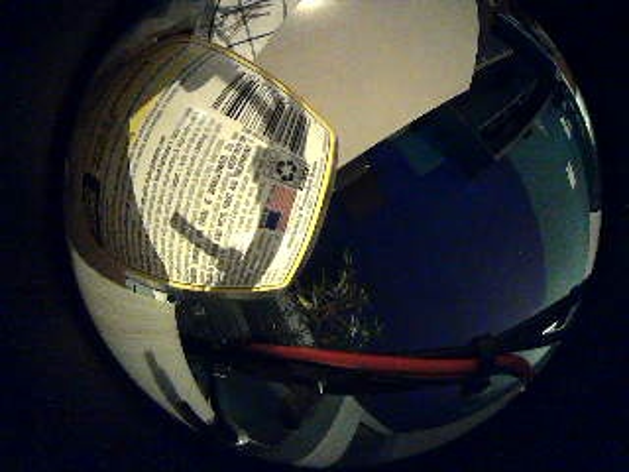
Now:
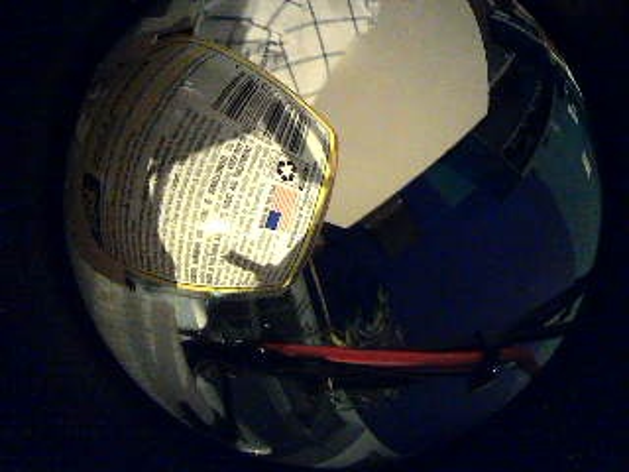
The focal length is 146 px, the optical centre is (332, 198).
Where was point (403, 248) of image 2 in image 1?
[369, 212]
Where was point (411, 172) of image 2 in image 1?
[379, 133]
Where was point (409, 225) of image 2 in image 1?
[376, 190]
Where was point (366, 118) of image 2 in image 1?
[330, 68]
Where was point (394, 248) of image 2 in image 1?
[359, 212]
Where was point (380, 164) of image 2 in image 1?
[344, 120]
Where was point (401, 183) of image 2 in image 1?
[368, 145]
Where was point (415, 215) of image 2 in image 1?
[382, 181]
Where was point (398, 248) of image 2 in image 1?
[363, 212]
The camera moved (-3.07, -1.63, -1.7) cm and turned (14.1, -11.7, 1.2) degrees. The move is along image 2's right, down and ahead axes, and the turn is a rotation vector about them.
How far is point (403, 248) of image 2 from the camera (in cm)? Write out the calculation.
Match in image 1: (369, 212)
Lens distortion: too large to triangulate
Estimated depth ≈ 126.1 cm
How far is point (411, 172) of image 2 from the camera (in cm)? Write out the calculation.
Match in image 1: (379, 133)
Lens distortion: too large to triangulate
Estimated depth ≈ 48.8 cm
